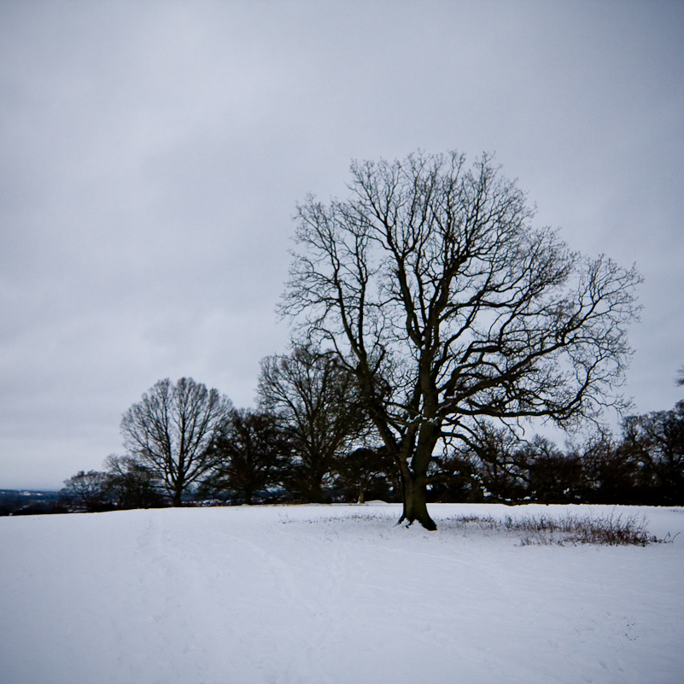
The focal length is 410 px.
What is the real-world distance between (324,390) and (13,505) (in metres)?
35.5

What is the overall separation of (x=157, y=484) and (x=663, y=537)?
38.1 m

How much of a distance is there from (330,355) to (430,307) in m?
4.37

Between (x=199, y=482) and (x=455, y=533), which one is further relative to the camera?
(x=199, y=482)

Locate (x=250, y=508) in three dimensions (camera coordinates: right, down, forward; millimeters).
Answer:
(-6055, 11034, 27453)

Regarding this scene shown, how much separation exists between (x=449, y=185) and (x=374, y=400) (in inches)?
347

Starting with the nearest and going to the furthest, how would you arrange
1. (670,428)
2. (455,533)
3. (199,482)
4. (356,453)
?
(455,533) → (356,453) → (670,428) → (199,482)

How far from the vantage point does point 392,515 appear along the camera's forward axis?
2102cm

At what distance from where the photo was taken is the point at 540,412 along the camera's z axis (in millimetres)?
13883

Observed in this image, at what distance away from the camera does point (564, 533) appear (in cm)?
1295

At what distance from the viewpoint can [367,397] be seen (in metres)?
14.6

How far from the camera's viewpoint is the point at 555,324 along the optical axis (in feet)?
46.5

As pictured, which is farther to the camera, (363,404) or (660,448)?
(660,448)

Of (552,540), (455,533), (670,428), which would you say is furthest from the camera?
(670,428)

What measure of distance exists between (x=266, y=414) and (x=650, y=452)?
3258cm

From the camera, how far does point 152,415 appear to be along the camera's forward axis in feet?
127

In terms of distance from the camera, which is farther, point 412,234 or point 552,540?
point 412,234

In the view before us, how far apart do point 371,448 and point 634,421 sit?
75.2 feet

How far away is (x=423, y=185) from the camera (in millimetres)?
16406

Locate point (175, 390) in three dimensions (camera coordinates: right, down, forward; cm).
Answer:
(-1606, 470, 3997)

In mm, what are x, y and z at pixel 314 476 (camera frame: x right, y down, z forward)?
(-2253, 11053, 34156)

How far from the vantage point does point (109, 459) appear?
40031mm

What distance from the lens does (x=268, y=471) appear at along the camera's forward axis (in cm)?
3756
